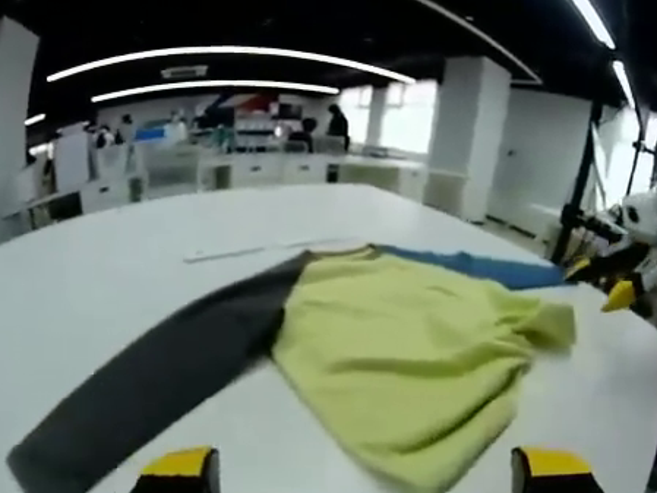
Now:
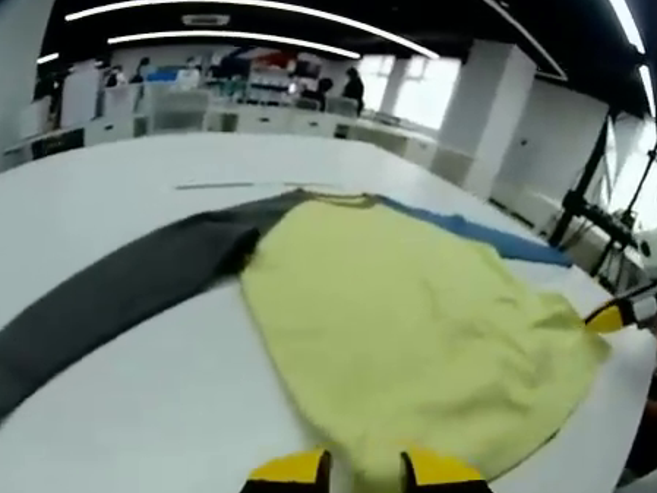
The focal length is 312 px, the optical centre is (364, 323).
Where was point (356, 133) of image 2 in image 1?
[348, 172]
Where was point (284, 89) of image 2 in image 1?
[270, 133]
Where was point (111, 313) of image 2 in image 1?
[154, 405]
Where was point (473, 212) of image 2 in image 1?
[475, 245]
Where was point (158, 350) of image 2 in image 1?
[209, 438]
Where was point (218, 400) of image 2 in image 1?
[277, 480]
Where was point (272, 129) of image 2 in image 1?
[265, 178]
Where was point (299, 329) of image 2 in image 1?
[337, 404]
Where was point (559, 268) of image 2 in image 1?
[565, 287]
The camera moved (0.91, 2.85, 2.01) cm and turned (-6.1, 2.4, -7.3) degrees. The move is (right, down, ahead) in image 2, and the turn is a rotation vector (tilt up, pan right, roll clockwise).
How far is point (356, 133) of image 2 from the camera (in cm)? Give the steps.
Match in image 1: (348, 172)
Lens distortion: too large to triangulate
Depth ~ 249.8 cm
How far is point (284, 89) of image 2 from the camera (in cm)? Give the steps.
Match in image 1: (270, 133)
Lens distortion: too large to triangulate
Depth ~ 420.5 cm
